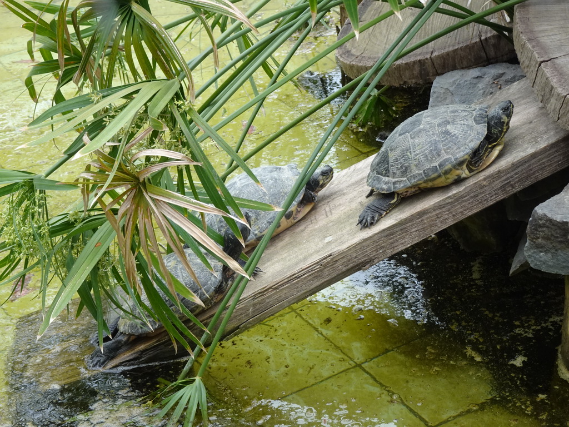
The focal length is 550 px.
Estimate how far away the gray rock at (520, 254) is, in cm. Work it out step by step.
Opposite edges: (525, 231), (511, 275)
Actual size ≈ 20.9 cm
Size in pixels = √((525 - 511)² + (275 - 231)²) = 46 px
Depth = focal length · actual size / size in pixels = 550 · 20.9 / 46 = 249.9 cm
